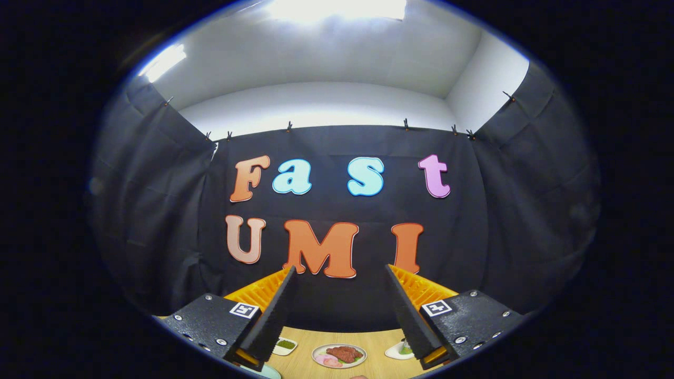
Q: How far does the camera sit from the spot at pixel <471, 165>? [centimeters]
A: 80.3cm
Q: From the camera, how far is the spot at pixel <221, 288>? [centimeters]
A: 80.5cm
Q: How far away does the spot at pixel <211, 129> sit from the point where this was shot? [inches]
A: 58.5in
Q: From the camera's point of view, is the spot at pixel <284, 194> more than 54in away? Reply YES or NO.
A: NO
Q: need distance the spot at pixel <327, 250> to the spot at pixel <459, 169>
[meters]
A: 0.903m
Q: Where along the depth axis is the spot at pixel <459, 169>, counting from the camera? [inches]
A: 32.9in
